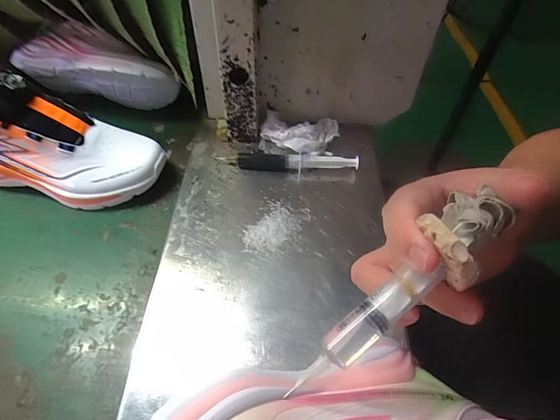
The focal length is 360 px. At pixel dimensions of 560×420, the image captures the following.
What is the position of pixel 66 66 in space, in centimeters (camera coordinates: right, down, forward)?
(-28.2, -19.0, 47.2)

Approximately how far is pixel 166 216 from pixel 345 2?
30.4cm

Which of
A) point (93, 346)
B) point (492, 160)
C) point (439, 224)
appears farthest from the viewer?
point (492, 160)

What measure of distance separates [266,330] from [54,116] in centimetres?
31.5

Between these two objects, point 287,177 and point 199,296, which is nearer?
point 199,296

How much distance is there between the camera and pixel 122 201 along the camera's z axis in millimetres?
424

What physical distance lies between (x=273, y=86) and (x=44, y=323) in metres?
0.355

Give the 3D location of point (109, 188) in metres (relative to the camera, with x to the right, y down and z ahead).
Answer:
(-0.195, -0.025, 0.411)

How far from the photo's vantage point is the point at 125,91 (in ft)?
1.601

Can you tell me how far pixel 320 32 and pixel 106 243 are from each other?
0.332 meters

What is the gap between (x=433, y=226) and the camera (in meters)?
0.159

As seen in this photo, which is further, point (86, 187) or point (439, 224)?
point (86, 187)

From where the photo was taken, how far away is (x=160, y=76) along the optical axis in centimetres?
46.1

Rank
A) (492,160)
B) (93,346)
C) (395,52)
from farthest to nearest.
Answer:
(492,160), (395,52), (93,346)

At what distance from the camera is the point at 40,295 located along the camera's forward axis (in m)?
0.369

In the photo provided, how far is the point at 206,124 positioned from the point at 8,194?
254 mm

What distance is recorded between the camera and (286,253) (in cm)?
37.1

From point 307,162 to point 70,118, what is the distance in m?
0.269

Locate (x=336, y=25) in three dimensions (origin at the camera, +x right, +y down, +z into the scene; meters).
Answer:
(0.060, -0.196, 0.379)

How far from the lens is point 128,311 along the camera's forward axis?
36.0 cm

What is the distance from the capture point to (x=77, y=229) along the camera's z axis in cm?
41.5

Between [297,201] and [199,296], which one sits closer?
[199,296]

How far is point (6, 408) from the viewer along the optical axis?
310 millimetres
